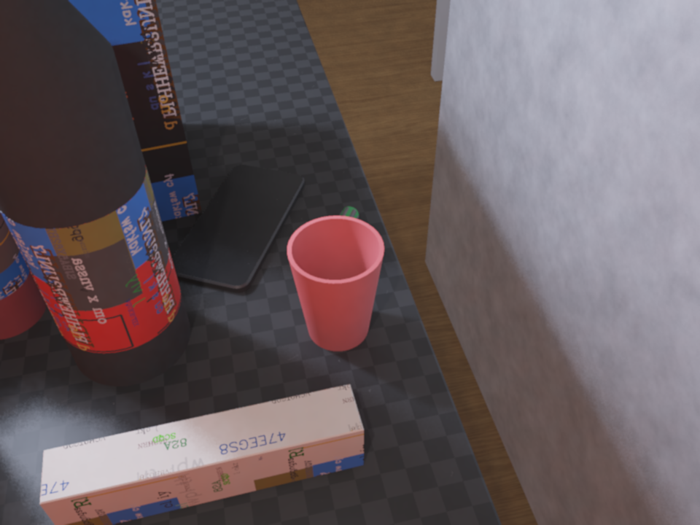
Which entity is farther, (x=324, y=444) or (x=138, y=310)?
(x=138, y=310)

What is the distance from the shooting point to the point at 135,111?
537mm

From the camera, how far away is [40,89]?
0.329 m

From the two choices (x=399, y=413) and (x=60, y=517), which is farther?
(x=399, y=413)

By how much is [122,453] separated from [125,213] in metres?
0.143

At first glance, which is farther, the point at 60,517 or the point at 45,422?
the point at 45,422

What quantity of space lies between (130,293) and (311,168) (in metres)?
0.281

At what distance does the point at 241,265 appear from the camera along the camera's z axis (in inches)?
22.34

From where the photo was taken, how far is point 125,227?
1.329ft

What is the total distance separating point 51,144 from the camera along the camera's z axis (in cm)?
34.7

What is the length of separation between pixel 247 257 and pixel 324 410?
19.0 centimetres

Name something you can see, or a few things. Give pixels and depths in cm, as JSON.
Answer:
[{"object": "cup", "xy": [336, 259], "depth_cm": 51.3}]

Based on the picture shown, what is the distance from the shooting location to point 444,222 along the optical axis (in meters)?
1.487

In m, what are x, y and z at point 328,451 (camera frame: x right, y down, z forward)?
(-0.013, 0.118, 0.424)

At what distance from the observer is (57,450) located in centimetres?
40.8

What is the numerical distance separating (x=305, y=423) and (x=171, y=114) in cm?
28.0

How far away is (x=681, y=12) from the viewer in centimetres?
63.8

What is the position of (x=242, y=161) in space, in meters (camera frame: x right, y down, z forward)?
(-0.108, -0.101, 0.682)
